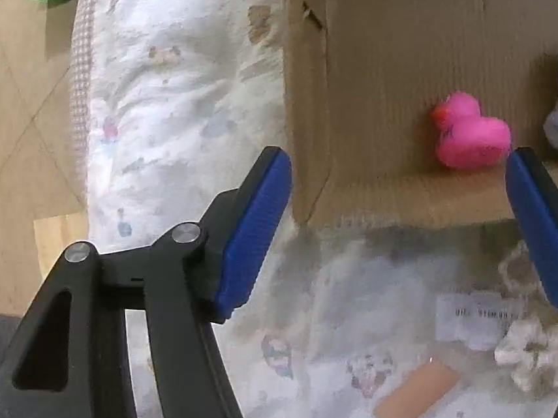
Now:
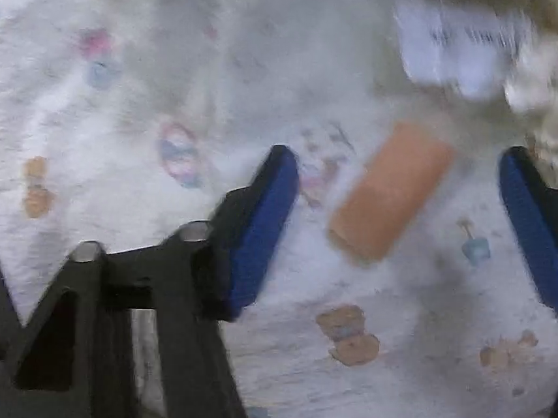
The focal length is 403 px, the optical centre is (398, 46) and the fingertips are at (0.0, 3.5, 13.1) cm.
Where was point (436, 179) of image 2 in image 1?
[446, 389]
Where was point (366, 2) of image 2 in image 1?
[416, 285]
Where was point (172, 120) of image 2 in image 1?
[275, 333]
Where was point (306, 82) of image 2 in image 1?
[370, 329]
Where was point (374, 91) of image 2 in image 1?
[413, 339]
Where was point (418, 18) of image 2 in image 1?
[449, 301]
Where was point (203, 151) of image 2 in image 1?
[296, 357]
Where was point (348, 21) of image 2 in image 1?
[402, 297]
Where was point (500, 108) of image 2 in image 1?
[494, 352]
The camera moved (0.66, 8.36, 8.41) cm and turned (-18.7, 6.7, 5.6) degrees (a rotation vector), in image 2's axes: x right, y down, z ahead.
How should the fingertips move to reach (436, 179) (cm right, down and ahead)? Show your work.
Same point in image 1: (446, 389)
Lens distortion: too large to triangulate
Estimated depth ≈ 14.4 cm
Right of the camera ≈ 1.4 cm
Down from the camera ≈ 4.9 cm
From the fingertips = (right, down, depth) - fingertips = (1.4, 4.9, 14.4) - (0.0, 3.5, 13.1) = (1.4, 1.4, 1.3) cm
Is that point where the fingertips would close? maybe
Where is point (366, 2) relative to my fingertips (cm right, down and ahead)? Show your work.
Same point in image 1: (416, 285)
Lens distortion: too large to triangulate
Estimated depth ≈ 15.6 cm
Right of the camera = (x - centre x) · depth / focal length = (366 - 398) · 15.6 / 403 = -1.2 cm
Down from the camera = (y - centre y) · depth / focal length = (2 - 46) · 15.6 / 403 = -1.7 cm
From the fingertips = (right, down, depth) - fingertips = (-1.2, -1.7, 15.6) - (0.0, 3.5, 13.1) = (-1.2, -5.2, 2.5) cm
Is that point where the fingertips would close? no
